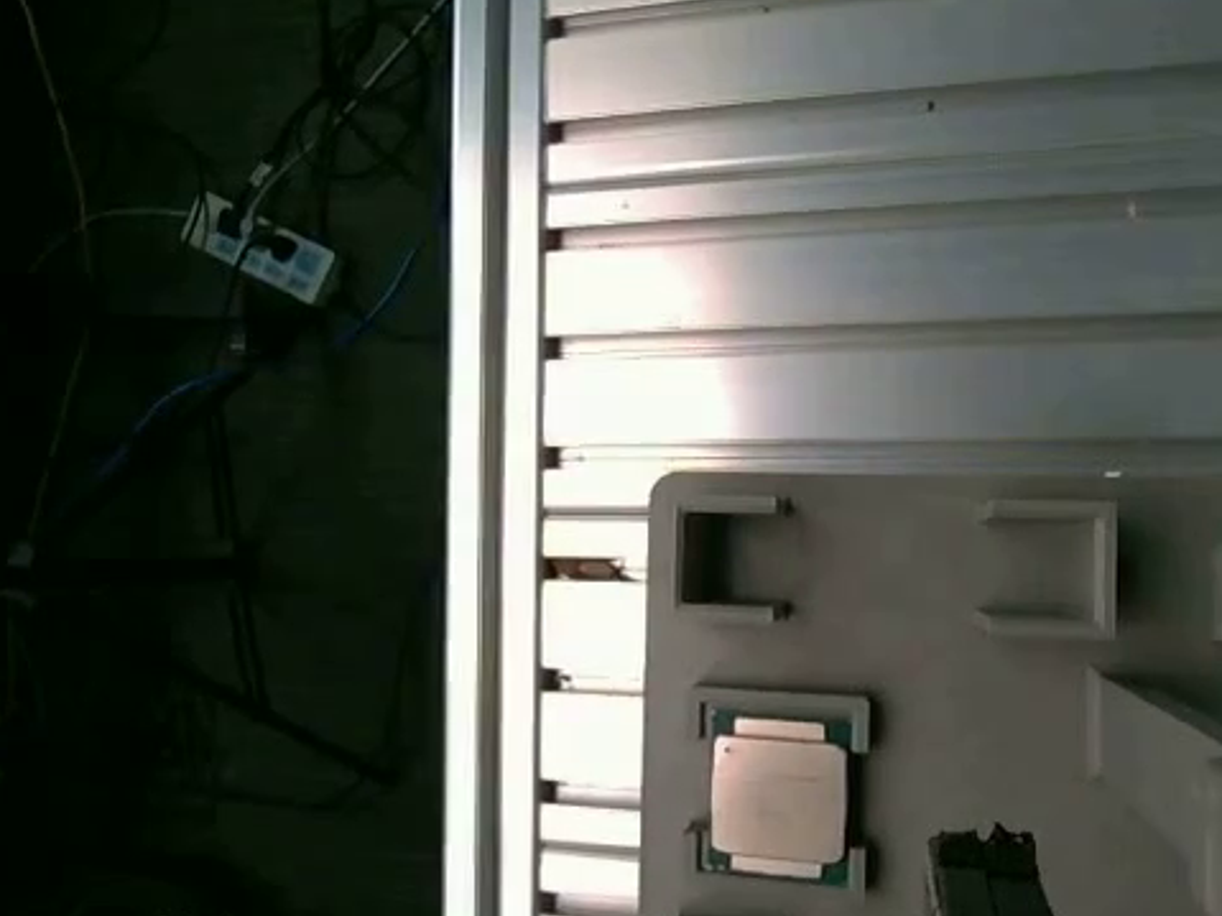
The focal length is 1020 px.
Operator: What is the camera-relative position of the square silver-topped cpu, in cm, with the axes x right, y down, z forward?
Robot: (5.1, 9.3, 31.9)
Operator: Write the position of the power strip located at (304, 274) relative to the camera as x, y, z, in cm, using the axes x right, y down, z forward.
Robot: (-40.1, -28.8, 130.5)
